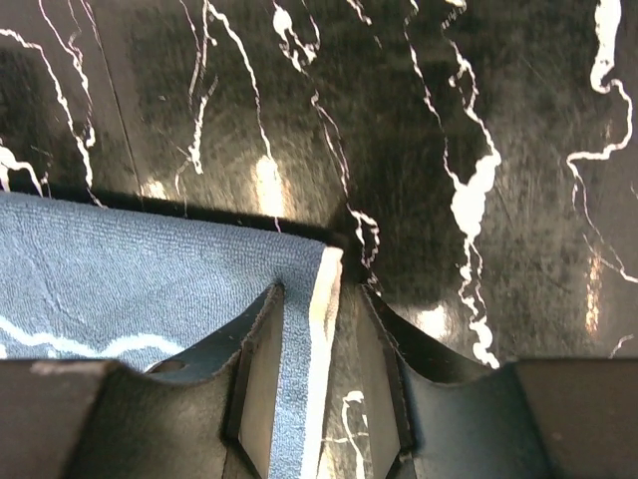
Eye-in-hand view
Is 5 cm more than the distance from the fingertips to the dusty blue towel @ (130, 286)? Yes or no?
No.

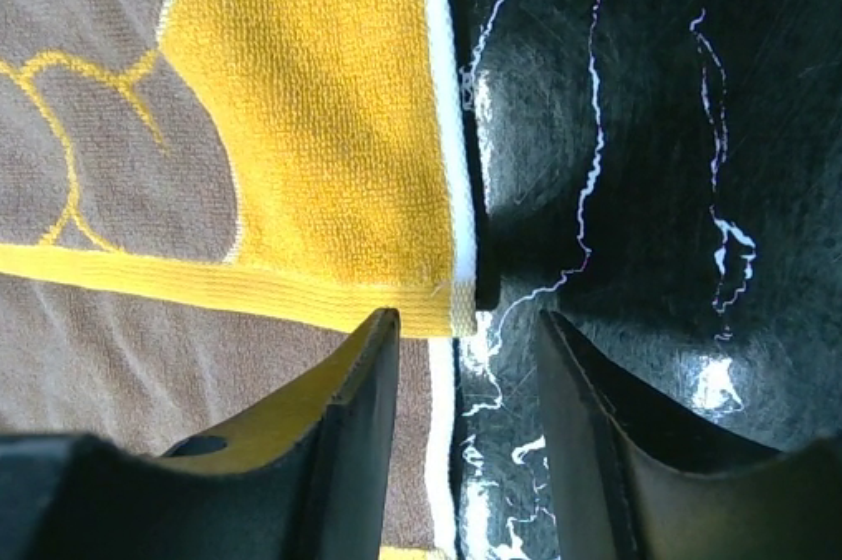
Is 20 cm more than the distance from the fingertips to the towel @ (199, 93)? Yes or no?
Yes.

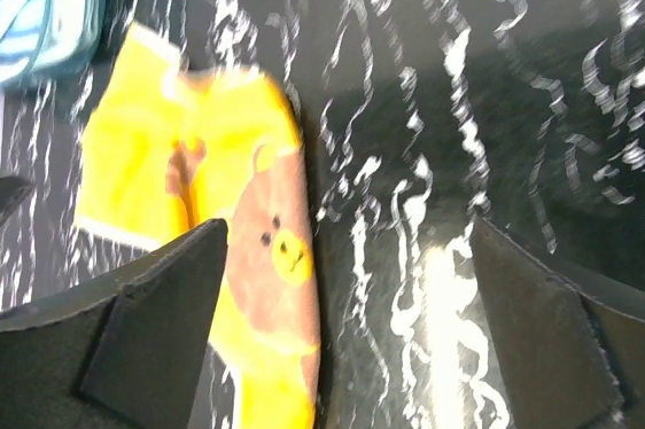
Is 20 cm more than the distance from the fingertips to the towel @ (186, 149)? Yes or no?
No.

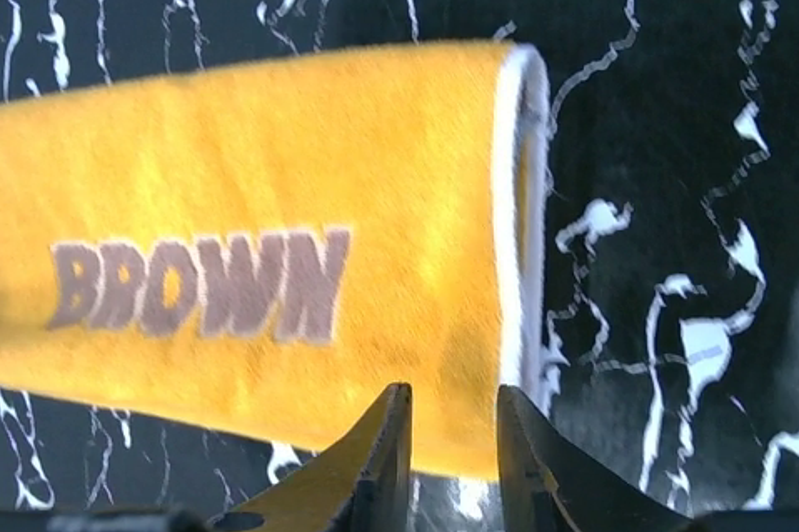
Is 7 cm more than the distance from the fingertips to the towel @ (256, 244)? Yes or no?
No.

